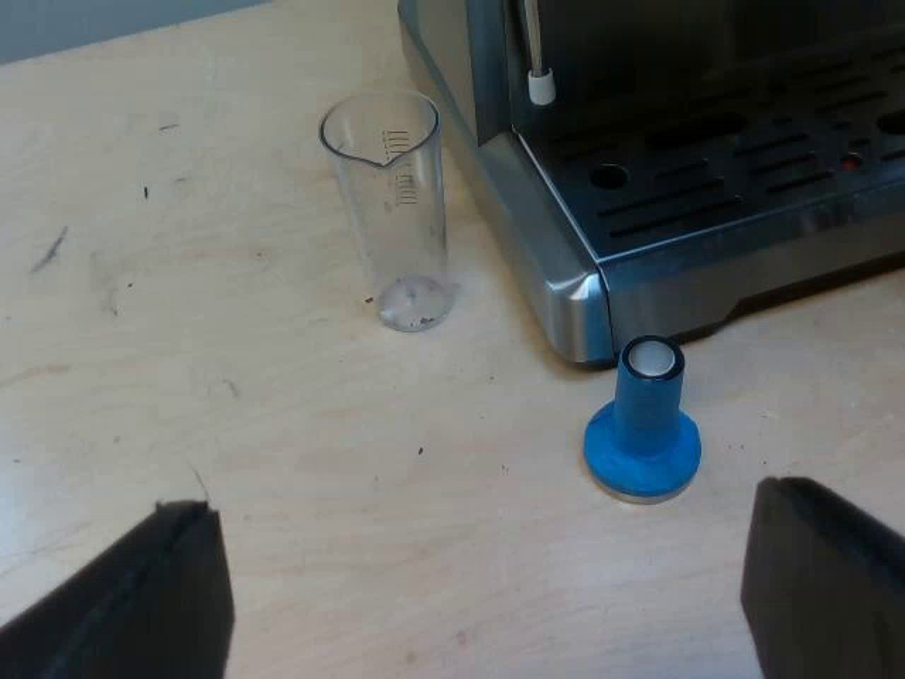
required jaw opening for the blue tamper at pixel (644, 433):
42 millimetres
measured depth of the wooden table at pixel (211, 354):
450 millimetres
